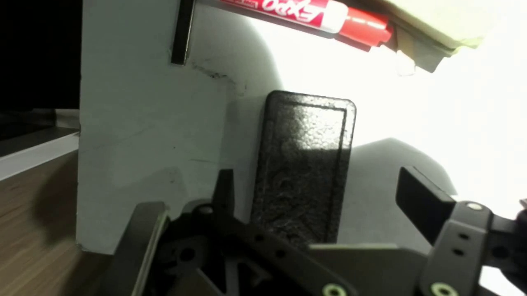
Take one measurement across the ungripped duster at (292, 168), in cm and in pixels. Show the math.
Real size ≈ 5.6 cm
Endpoints: (257, 164), (345, 176)
Size in the image = √((345 - 257)² + (176 - 164)²) = 89 px
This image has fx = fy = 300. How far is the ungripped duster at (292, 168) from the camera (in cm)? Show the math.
Distance = focal length × real size / size in the image = 300 × 5.6 / 89 = 18.9 cm
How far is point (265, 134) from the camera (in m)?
0.191
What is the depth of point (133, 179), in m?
0.211
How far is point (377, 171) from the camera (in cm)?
19.1
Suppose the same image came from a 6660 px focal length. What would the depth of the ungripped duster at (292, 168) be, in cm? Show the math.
Distance = focal length × real size / size in the image = 6660 × 5.6 / 89 = 419.1 cm
